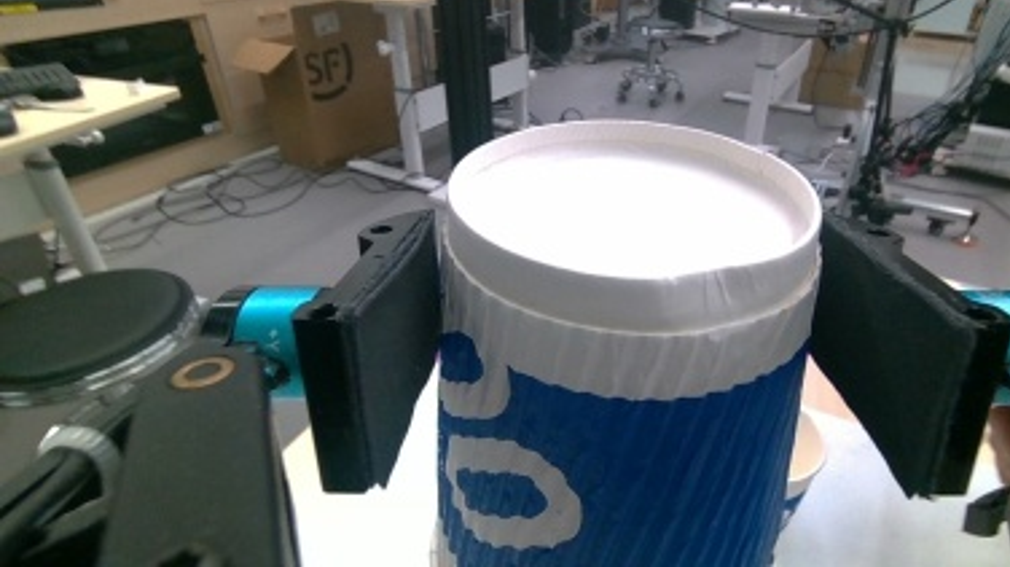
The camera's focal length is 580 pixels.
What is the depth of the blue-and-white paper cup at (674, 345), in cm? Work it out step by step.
Physical size ≈ 5.4 cm
Opposite edges: (445, 341), (802, 348)
Apparent size = √((802 − 445)² + (348 − 341)²) = 357 px
Depth = focal length × physical size / apparent size = 580 × 5.4 / 357 = 8.8 cm
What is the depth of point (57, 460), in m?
0.06
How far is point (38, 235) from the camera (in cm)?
172.6
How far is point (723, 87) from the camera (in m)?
3.64
